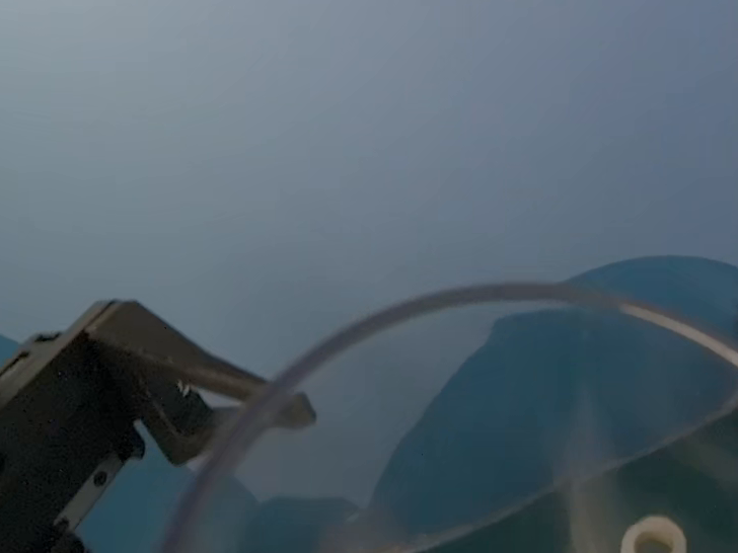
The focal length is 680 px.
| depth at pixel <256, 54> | 63 centimetres. |
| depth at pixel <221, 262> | 69 centimetres. |
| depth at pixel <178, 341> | 28 centimetres. |
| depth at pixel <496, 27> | 64 centimetres. |
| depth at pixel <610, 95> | 67 centimetres. |
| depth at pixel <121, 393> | 29 centimetres. |
